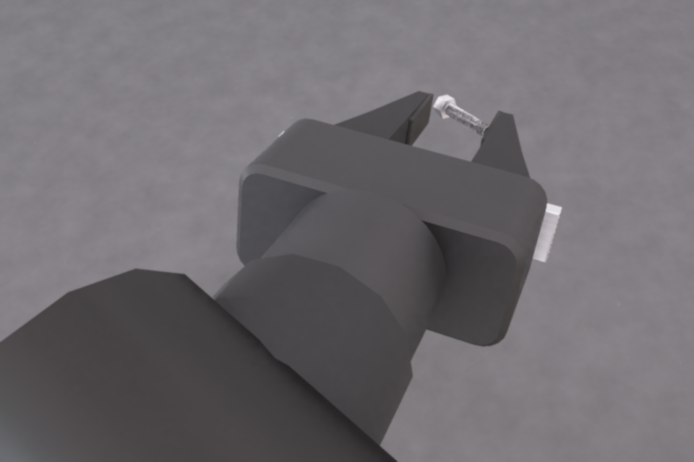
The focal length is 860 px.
| line length the surface at column 640, row 71 to the bolt located at column 451, row 110 (cm) | 167.4 |
| the surface at column 305, row 86 ↔ the surface at column 599, row 157 distance (cm) | 66.8 |
| distance the surface at column 362, row 405 to the surface at column 241, row 338 (cm) | 3.6 |
| distance the surface at column 84, row 42 to the surface at column 237, row 426 (cm) | 206.4 |
| farther of the surface at column 640, row 71 and the bolt located at column 451, row 110 | surface at column 640, row 71 |
| farther from camera (the surface at column 305, row 86 vs the surface at column 362, row 405) | surface at column 305, row 86 |
| distance camera to the surface at column 599, row 157 (cm) | 177.6 |
